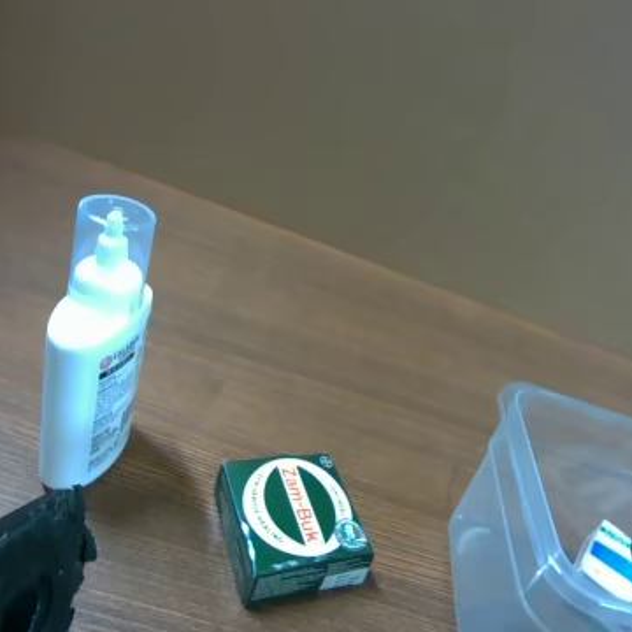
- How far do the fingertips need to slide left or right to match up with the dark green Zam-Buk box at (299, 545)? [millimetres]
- Left: 29 mm
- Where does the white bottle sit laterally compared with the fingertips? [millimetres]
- Left: 106 mm
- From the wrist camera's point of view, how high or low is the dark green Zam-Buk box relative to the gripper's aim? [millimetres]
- Down: 135 mm
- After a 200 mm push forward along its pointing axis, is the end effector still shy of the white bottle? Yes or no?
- No
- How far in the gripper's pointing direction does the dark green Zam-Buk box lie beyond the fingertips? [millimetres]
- 116 mm
